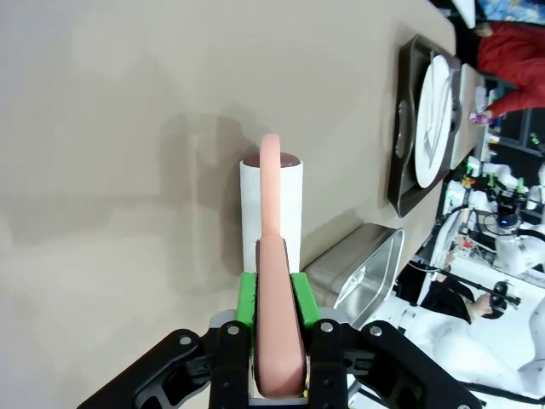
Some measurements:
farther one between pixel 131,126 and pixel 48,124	pixel 131,126
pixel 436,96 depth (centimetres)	51.7
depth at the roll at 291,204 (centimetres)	20.2
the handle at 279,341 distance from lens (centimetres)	10.4
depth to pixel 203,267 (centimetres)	22.5
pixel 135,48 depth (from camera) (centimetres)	14.0
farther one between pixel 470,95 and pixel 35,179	pixel 470,95
